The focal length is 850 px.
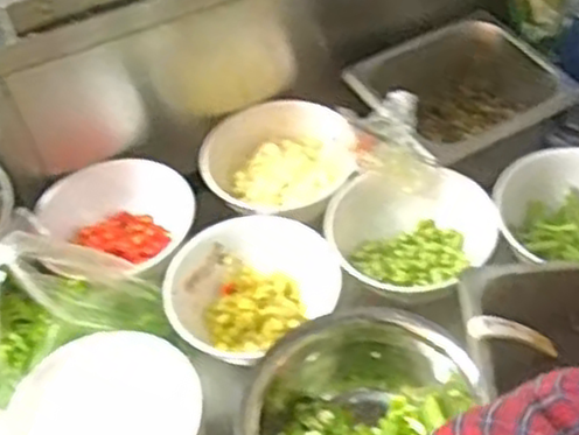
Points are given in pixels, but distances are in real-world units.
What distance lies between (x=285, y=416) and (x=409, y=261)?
0.634ft

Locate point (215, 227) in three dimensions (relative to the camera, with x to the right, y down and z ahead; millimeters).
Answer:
(-66, 10, 755)

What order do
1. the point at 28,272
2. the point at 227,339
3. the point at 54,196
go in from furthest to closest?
the point at 54,196 → the point at 227,339 → the point at 28,272

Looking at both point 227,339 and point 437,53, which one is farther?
point 437,53

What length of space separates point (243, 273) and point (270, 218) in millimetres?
56

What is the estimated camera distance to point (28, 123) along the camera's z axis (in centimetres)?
77.5

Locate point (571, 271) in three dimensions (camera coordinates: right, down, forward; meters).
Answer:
(0.219, 0.042, 0.650)

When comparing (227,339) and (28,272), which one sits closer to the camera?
(28,272)

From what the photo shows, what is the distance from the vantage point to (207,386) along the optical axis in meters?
0.73

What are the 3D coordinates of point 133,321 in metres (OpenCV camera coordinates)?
(-0.132, 0.089, 0.718)

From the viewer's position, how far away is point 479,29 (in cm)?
87.7

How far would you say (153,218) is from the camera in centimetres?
85.7

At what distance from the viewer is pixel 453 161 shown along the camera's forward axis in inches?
29.53

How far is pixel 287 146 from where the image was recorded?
0.85 m

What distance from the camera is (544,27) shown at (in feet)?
2.72

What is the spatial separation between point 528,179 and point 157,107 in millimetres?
448

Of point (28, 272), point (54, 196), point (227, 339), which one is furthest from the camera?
point (54, 196)

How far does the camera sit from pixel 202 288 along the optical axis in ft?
2.48

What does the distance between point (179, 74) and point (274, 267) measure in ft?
1.06

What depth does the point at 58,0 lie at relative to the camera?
70.4cm

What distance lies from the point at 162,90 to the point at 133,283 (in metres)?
0.36

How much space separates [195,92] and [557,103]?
431 mm

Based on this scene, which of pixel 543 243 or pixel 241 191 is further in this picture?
pixel 241 191
